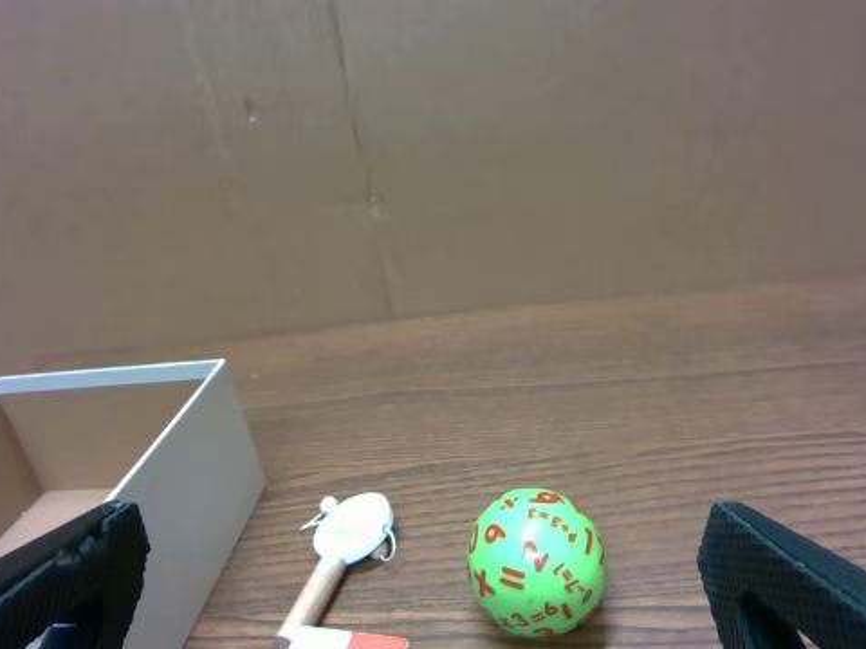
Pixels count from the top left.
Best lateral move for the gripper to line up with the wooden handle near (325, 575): left.
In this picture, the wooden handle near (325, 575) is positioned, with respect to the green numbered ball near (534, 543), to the left.
